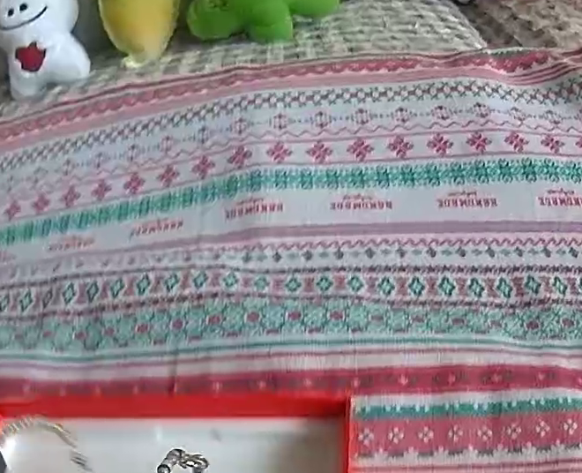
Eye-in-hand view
range to the spot at column 487, row 416: 0.245 metres
farther one between the spot at column 563, row 411 and the spot at column 360, row 75: the spot at column 360, row 75
sensor-to-spot at column 197, row 327 distance: 0.297 metres
